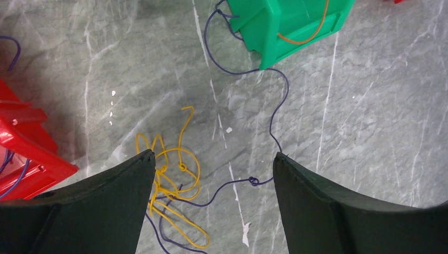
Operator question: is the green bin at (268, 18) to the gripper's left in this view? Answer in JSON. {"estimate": false}
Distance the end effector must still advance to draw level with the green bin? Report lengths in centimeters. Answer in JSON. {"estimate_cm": 11.5}
